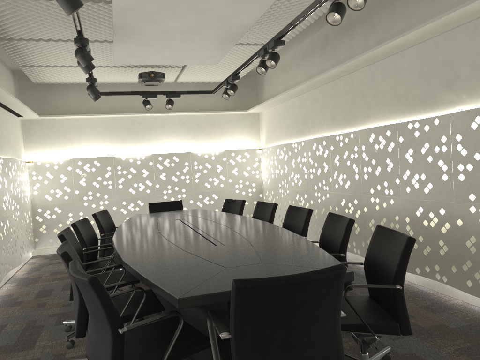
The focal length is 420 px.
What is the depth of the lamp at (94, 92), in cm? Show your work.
Edge pixels: (87, 85), (98, 99)
Physical size ≈ 18.1 cm
Size in pixels = √((98 - 87)² + (99 - 85)²) = 18 px
Depth = focal length · physical size / size in pixels = 420 · 18.1 / 18 = 422.3 cm
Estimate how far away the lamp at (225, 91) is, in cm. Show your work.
Edge pixels: (227, 82), (227, 99)
Physical size ≈ 18.3 cm
Size in pixels = 99 - 82 = 17 px
Depth = focal length · physical size / size in pixels = 420 · 18.3 / 17 = 452.1 cm
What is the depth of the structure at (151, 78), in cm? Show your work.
Edge pixels: (138, 78), (165, 78)
Physical size ≈ 34.9 cm
Size in pixels = 165 - 138 = 27 px
Depth = focal length · physical size / size in pixels = 420 · 34.9 / 27 = 542.9 cm
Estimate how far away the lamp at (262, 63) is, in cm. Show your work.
Edge pixels: (264, 47), (262, 75)
Physical size ≈ 22.8 cm
Size in pixels = √((264 - 262)² + (75 - 47)²) = 28 px
Depth = focal length · physical size / size in pixels = 420 · 22.8 / 28 = 342.0 cm
